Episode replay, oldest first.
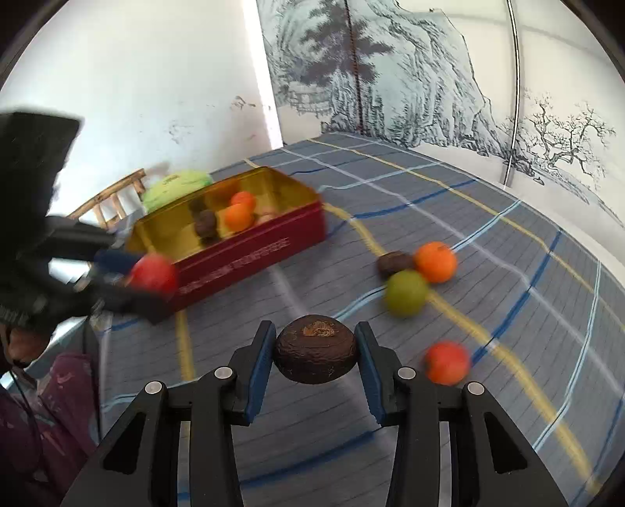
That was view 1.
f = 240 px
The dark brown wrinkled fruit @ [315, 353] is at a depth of 4 in.
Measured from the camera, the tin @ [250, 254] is 9 in away.
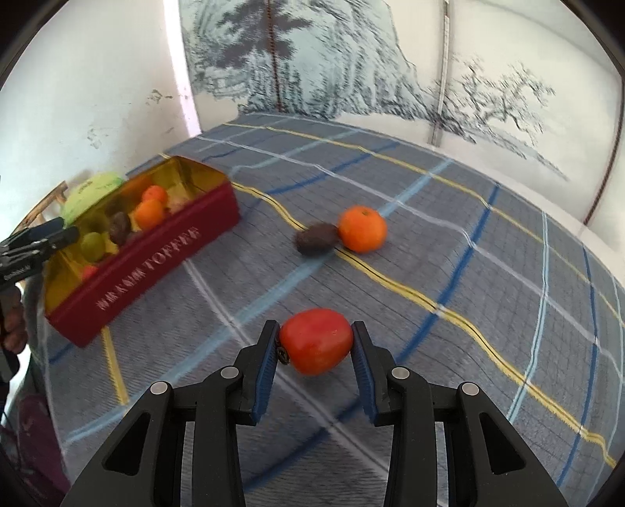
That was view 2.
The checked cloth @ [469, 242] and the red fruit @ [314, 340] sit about 8 in from each other.
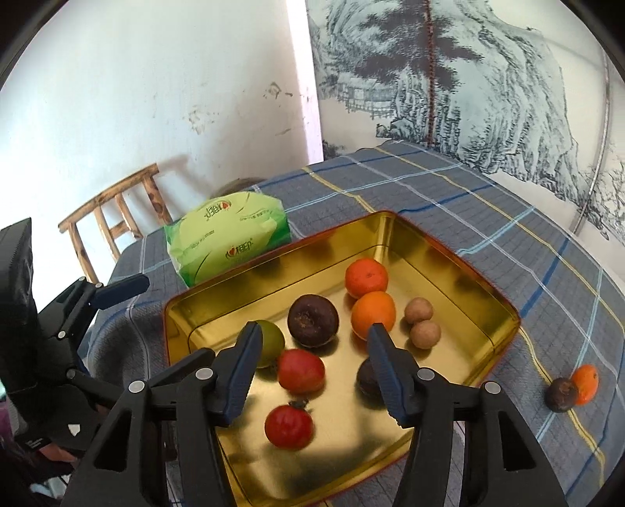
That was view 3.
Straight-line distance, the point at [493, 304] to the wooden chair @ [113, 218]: 40 in.
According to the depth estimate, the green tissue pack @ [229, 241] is 9 in from the camera.
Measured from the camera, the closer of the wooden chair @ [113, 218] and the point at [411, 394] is the point at [411, 394].
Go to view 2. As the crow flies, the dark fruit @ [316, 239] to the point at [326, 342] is 4 in.
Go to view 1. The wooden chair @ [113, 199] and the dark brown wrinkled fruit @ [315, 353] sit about 39 in from each other.
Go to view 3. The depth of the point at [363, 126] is 29 in.
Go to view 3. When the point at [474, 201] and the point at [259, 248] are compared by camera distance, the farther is the point at [474, 201].
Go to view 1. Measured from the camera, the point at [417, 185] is 15 in away.
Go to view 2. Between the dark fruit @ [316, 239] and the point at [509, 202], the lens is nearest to the dark fruit @ [316, 239].
